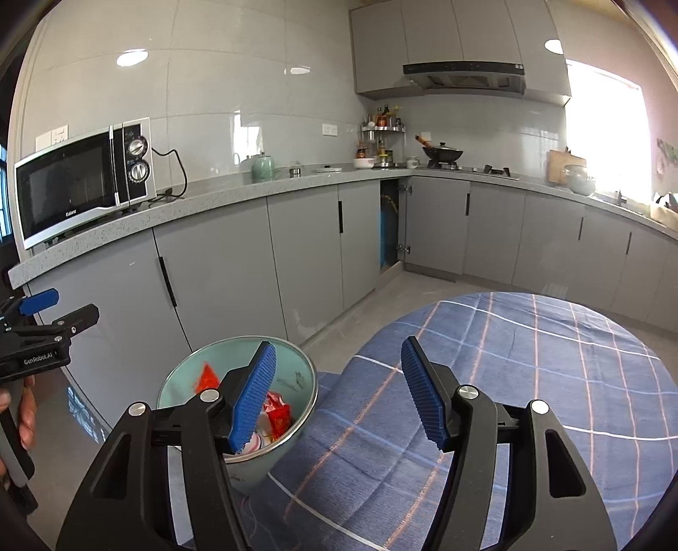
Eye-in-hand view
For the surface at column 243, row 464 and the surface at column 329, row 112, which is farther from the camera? the surface at column 329, row 112
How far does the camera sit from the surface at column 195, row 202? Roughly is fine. 601 millimeters
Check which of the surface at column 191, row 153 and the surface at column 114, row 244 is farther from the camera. the surface at column 191, row 153
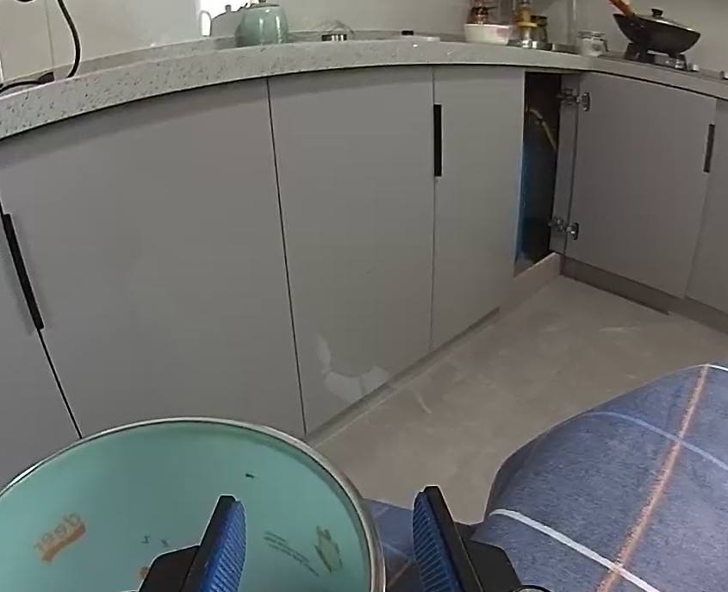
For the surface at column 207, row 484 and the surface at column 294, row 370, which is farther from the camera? the surface at column 294, row 370
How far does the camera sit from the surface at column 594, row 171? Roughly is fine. 1640 millimeters
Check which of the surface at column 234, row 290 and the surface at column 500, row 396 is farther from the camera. the surface at column 500, row 396
